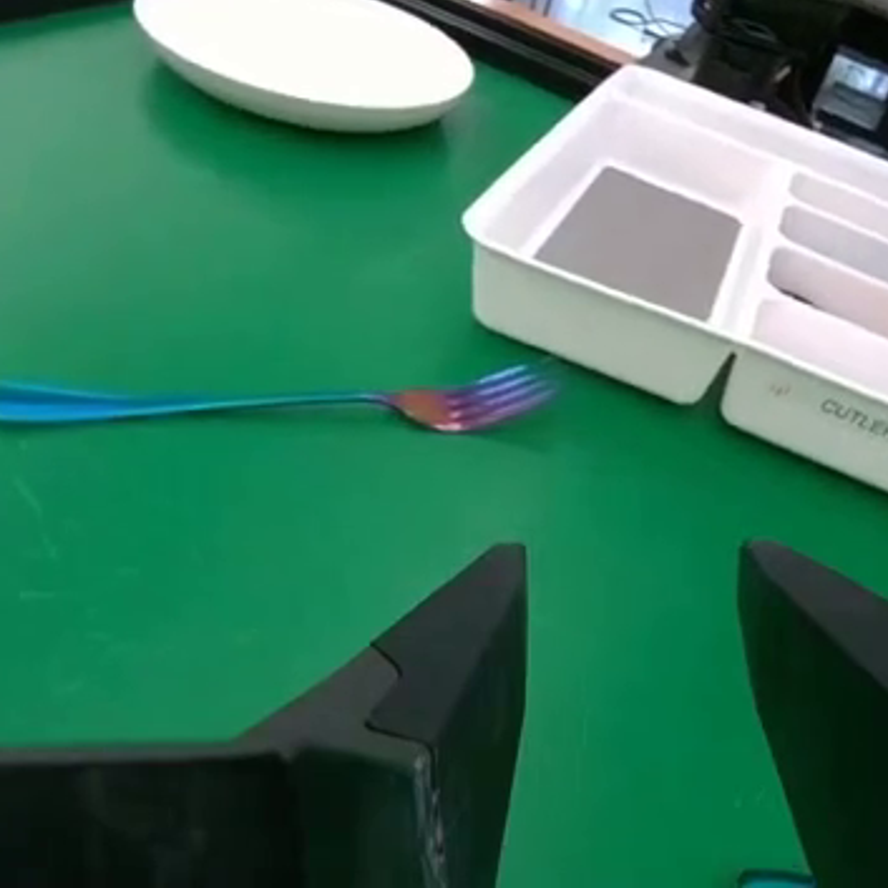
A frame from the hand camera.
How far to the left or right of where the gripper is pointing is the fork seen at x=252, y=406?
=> Approximately 12.2 cm to the left.
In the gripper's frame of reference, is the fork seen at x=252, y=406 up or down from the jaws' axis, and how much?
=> Go 3.2 cm down.
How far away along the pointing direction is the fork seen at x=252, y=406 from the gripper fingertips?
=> 18.6 cm in the pointing direction.
